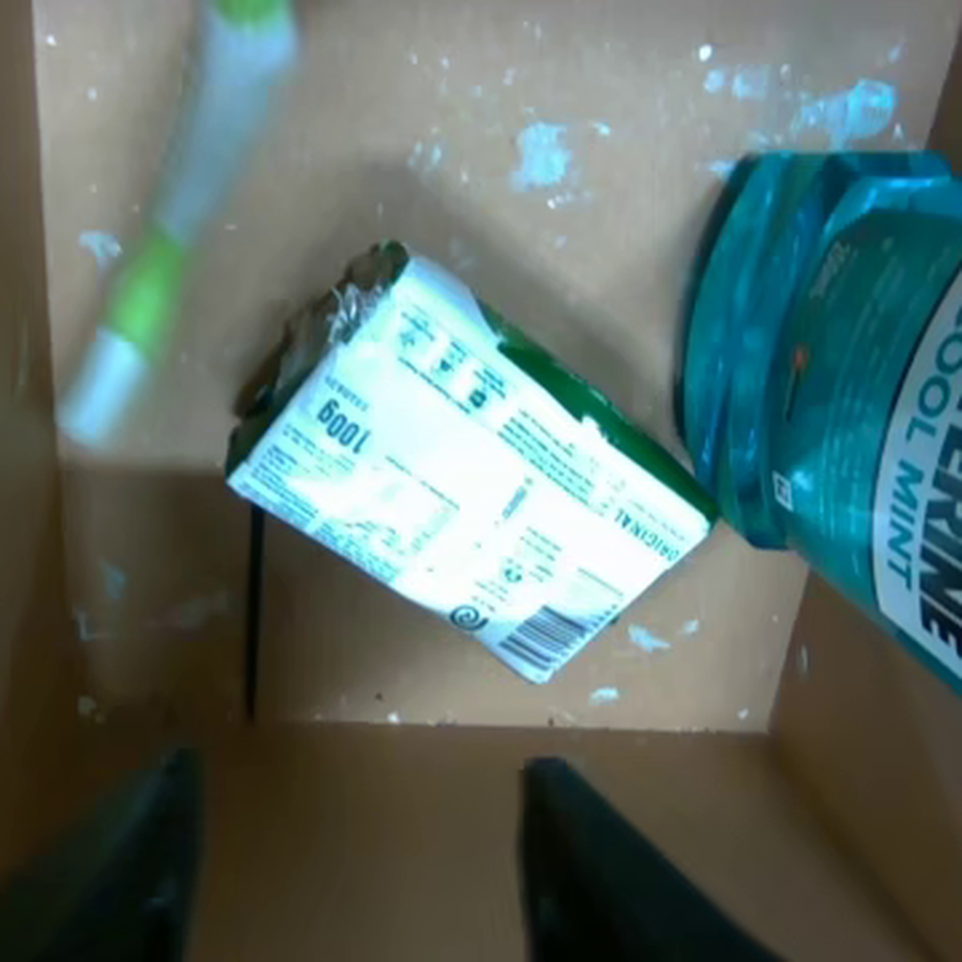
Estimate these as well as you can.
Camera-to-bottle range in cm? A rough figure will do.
11 cm

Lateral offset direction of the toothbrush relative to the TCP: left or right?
Left

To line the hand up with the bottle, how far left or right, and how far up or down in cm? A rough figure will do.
Right 8 cm; up 3 cm

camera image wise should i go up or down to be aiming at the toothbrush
Up

